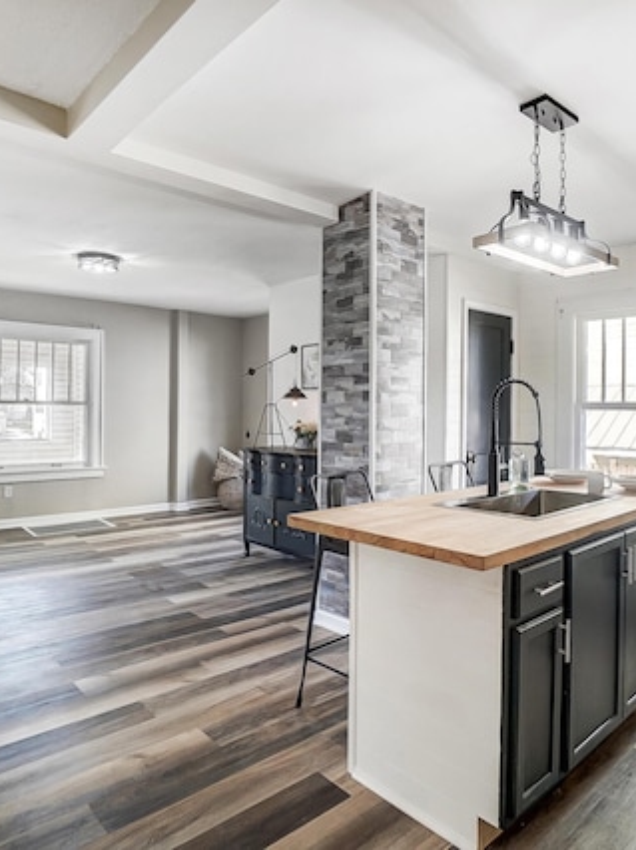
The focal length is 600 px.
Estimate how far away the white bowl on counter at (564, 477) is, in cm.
301.4
